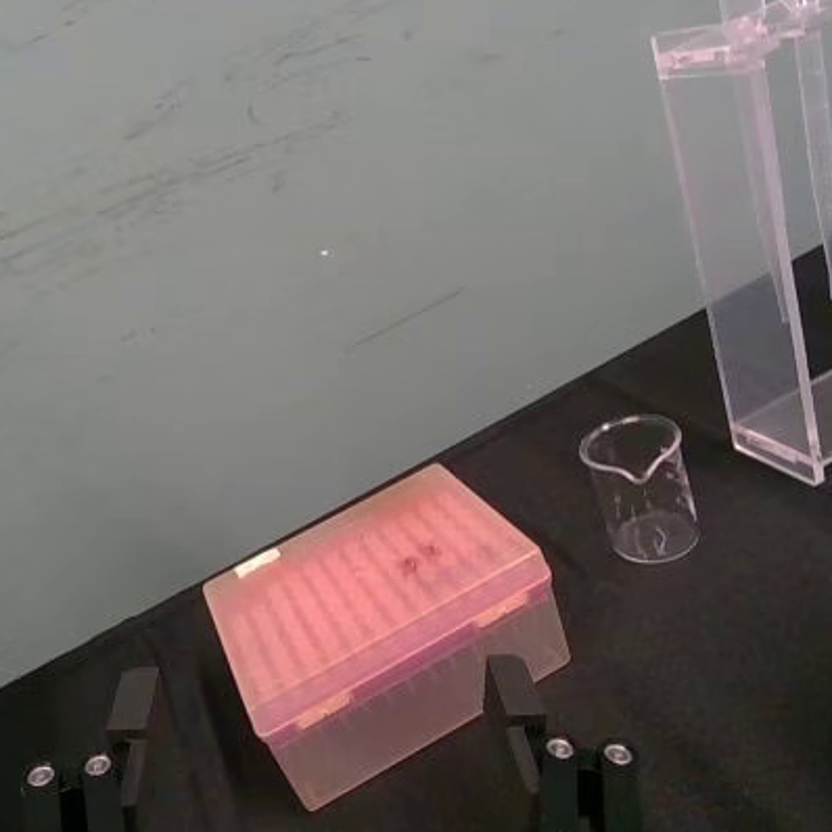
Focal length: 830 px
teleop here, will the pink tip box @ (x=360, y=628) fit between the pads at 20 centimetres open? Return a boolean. True
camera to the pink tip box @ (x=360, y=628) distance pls 11.9 inches.
